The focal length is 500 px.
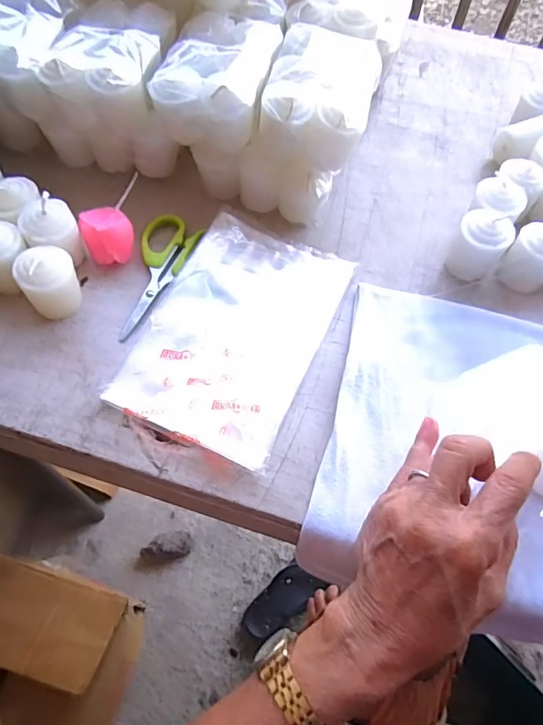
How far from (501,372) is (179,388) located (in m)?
0.225

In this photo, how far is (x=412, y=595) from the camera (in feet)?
0.823

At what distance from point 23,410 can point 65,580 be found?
0.553 meters

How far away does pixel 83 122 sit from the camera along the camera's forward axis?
15.12 inches

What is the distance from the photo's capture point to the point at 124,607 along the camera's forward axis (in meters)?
0.757

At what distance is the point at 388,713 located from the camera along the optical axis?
1.289ft

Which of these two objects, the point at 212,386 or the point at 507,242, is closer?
the point at 212,386

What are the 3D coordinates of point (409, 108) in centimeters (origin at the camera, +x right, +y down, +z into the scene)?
(13.9, -25.6, 50.3)

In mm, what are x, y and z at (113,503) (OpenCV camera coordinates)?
(-325, 289, 1025)

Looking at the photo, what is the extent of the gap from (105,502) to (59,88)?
846 millimetres

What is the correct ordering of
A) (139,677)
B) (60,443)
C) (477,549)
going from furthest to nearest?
(139,677) > (60,443) > (477,549)

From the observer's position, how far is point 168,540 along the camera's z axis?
95.8 cm

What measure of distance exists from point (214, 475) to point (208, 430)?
29mm

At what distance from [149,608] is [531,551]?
0.821m

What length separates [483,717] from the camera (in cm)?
67.1

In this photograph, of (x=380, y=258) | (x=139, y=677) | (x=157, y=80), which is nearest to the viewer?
(x=157, y=80)

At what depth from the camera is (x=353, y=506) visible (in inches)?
12.04

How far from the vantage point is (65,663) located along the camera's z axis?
696 mm

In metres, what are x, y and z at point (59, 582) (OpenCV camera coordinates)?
(-0.323, 0.336, 0.762)

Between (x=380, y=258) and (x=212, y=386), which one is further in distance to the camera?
(x=380, y=258)

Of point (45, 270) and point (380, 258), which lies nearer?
point (45, 270)

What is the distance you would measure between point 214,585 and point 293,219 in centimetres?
79.6

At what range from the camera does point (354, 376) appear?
338 mm
